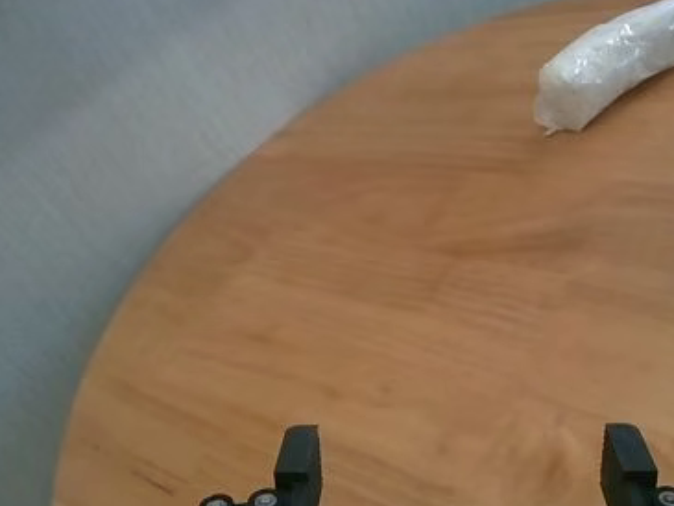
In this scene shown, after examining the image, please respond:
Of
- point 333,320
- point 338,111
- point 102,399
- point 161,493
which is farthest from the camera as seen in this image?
point 338,111

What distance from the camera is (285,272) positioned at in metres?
0.50

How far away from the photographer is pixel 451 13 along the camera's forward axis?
0.73 m

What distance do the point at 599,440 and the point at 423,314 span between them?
0.13 m

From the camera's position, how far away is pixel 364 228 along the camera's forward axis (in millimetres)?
497

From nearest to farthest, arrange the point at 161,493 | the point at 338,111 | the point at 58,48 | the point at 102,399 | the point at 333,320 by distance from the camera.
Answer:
the point at 161,493 < the point at 333,320 < the point at 102,399 < the point at 58,48 < the point at 338,111

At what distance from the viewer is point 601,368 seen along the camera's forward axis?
13.00 inches

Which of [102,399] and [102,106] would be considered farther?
[102,106]

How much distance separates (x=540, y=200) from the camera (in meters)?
0.43

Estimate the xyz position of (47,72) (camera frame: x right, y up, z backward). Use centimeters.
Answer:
(-20.9, 13.1, -54.8)

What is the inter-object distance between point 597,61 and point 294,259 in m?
0.24

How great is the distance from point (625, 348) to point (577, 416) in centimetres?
4.2

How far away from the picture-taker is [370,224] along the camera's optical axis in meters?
0.50

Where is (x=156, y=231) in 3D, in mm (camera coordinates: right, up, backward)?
(-151, 18, -634)

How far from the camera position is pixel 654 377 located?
0.31 m

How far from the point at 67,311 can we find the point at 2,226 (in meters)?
0.09

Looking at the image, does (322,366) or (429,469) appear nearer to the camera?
(429,469)

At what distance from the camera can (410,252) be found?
456 mm

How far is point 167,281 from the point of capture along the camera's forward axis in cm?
56.5

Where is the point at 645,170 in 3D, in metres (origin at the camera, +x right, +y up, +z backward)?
(0.181, 0.048, -0.408)

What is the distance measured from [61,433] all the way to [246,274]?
0.820 feet

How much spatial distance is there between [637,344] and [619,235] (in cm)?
7.6
